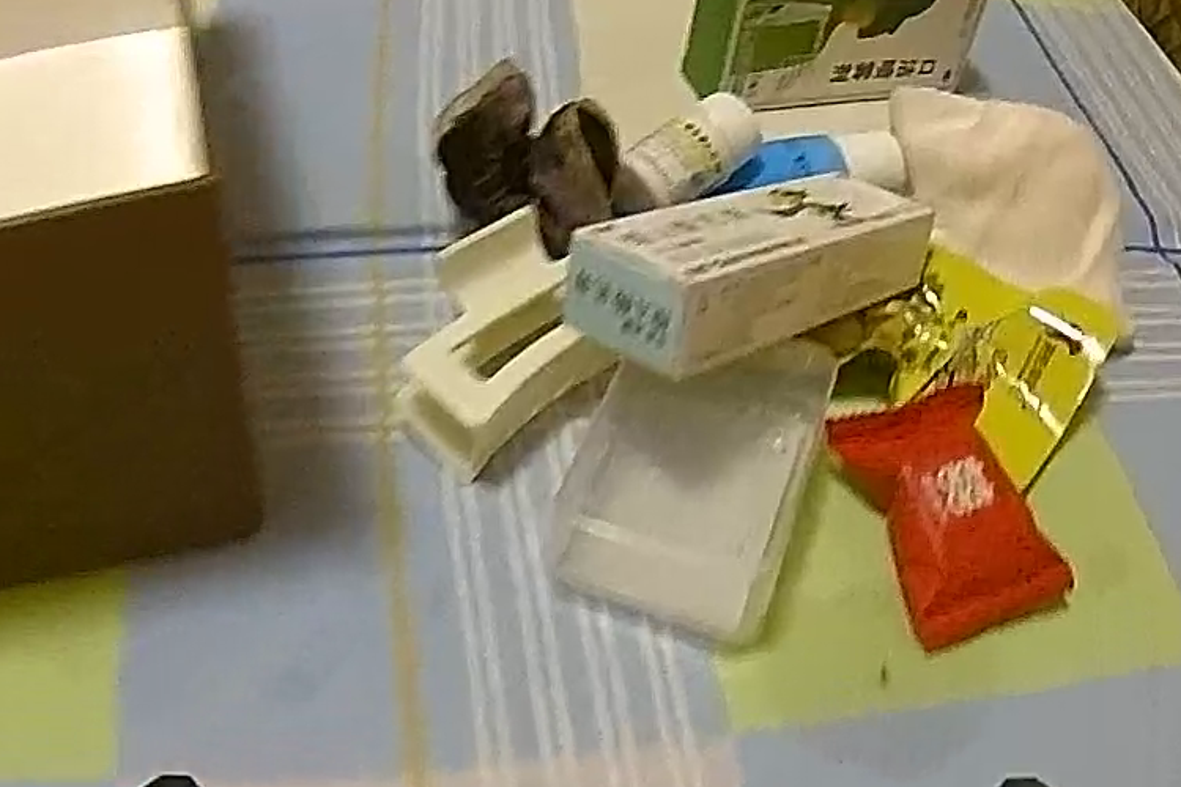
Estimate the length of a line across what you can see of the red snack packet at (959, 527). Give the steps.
Actual span ~ 6.5 cm
Edges: (905, 405), (1002, 622)
Span in pixels = sqrt((1002 - 905)**2 + (622 - 405)**2) = 238 px
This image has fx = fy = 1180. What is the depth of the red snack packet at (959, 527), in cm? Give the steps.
Depth = focal length * actual span / span in pixels = 1180 * 6.5 / 238 = 32.2 cm
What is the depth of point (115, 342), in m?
0.221
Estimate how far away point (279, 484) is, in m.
0.304
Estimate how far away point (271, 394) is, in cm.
32.2
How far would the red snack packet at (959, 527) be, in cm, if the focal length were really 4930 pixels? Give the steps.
Depth = focal length * actual span / span in pixels = 4930 * 6.5 / 238 = 134.6 cm
